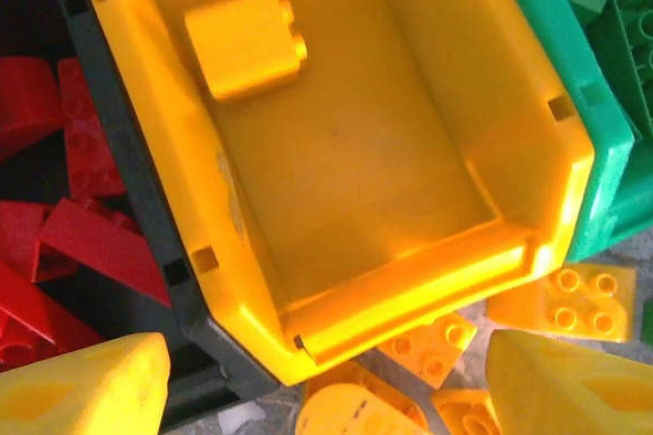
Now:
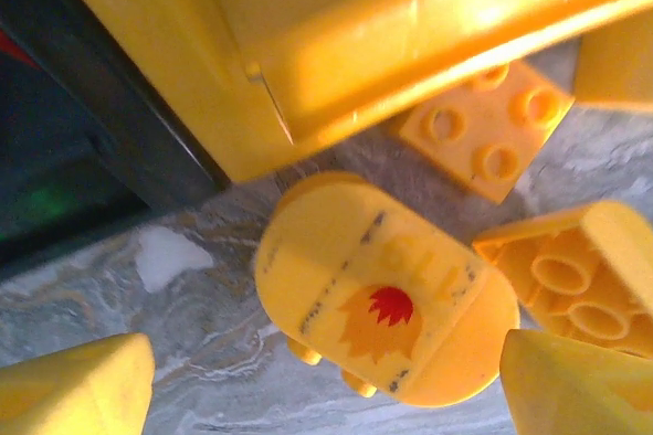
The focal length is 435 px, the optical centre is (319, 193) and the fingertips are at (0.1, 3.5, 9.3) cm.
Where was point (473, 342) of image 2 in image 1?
out of view
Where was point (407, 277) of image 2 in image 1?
out of view
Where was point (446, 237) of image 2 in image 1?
[402, 415]
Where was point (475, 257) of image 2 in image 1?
[419, 426]
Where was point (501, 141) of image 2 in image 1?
[435, 353]
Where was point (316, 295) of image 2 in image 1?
out of view
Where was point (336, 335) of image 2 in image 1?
out of view
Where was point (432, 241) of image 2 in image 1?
[394, 417]
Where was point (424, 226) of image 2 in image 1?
[389, 408]
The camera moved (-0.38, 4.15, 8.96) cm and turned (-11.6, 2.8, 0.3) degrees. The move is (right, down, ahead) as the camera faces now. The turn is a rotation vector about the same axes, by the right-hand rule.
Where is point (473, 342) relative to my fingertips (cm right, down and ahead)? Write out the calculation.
Match in image 1: out of view, so can't triangulate
Estimated depth ≈ 9.8 cm
Right of the camera = (x - centre x) · depth / focal length = (473 - 319) · 9.8 / 435 = 3.5 cm
Down from the camera = (y - centre y) · depth / focal length = (342 - 193) · 9.8 / 435 = 3.4 cm
Offset = (right, down, depth) - fingertips = (3.5, 3.4, 9.8) - (0.1, 3.5, 9.3) = (3.4, -0.1, 0.5) cm
Between the fingers? maybe
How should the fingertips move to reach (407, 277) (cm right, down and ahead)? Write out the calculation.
Match in image 1: out of view, so can't triangulate
Estimated depth ≈ 9.5 cm
Right of the camera = (x - centre x) · depth / focal length = (407 - 319) · 9.5 / 435 = 1.9 cm
Down from the camera = (y - centre y) · depth / focal length = (277 - 193) · 9.5 / 435 = 1.8 cm
Offset = (right, down, depth) - fingertips = (1.9, 1.8, 9.5) - (0.1, 3.5, 9.3) = (1.8, -1.7, 0.2) cm
Between the fingers? maybe
